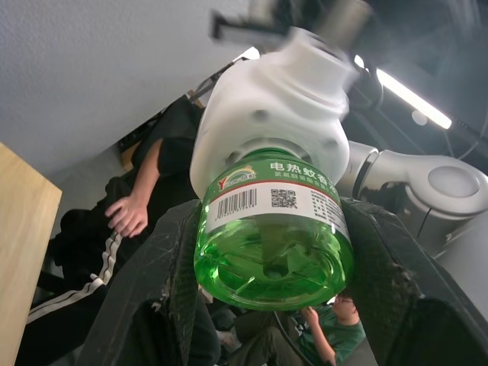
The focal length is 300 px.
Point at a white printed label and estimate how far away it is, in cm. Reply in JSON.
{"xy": [267, 197], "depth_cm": 7.1}
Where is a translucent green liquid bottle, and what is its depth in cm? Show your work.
Location: (273, 251)
Edge pixels: (199, 229), (346, 229)
Span in pixels = 346 - 199 = 147 px
Real span ≈ 3.7 cm
Depth = focal length · real span / span in pixels = 300 · 3.7 / 147 = 7.6 cm
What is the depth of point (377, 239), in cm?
6.9
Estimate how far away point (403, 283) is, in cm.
6.0
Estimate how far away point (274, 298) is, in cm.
8.7
